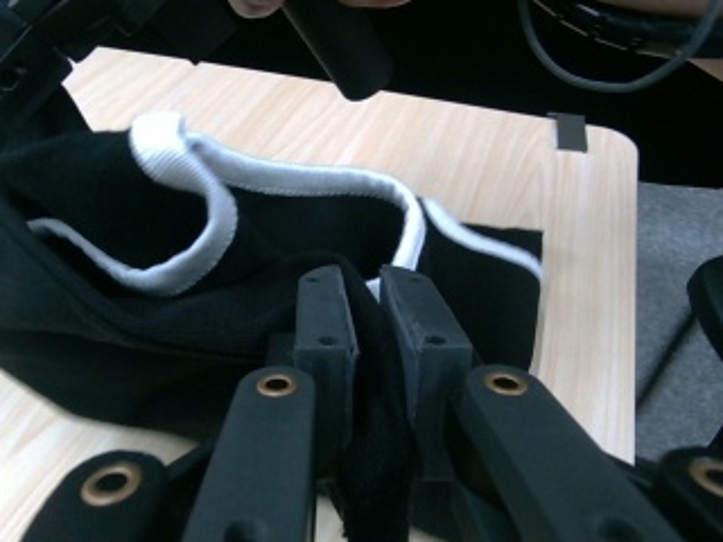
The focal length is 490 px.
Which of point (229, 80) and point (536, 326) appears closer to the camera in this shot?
point (536, 326)

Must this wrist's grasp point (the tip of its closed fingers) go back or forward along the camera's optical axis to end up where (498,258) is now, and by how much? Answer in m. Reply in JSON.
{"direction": "forward", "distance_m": 0.172}

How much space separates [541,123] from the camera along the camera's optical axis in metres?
0.394

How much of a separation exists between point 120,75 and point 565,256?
416 millimetres

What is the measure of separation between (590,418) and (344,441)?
19.7cm

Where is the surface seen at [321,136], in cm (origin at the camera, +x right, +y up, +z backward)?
(-3.1, 10.5, -38.2)

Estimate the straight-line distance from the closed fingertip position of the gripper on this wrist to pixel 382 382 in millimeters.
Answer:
32

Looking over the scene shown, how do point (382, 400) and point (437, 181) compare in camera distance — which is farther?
point (437, 181)

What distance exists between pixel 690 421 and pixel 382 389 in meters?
1.101

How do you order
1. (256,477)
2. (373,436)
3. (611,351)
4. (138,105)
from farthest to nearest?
(138,105), (611,351), (373,436), (256,477)

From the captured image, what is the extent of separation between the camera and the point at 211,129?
38.7cm

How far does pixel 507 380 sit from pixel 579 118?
0.384 m

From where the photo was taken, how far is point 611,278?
294mm

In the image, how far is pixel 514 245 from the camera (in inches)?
12.00

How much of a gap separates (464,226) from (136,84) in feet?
1.084

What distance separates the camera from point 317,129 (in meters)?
0.388

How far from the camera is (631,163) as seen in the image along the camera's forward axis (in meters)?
0.362

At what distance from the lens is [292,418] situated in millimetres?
62

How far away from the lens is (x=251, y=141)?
0.377 m

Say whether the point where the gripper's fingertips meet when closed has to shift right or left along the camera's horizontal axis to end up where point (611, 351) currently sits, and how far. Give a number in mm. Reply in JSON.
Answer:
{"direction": "right", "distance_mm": 128}

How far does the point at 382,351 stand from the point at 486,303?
0.190m

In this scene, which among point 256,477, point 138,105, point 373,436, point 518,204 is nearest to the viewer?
point 256,477

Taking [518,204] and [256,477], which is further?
[518,204]

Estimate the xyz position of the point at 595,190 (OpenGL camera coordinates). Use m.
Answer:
(0.157, 0.054, -0.344)

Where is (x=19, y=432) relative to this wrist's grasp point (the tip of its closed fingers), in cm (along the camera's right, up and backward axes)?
(-16.7, -7.1, -11.1)

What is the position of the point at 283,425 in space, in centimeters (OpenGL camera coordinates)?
(-1.0, -1.9, -6.1)

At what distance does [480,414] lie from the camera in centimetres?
6.6
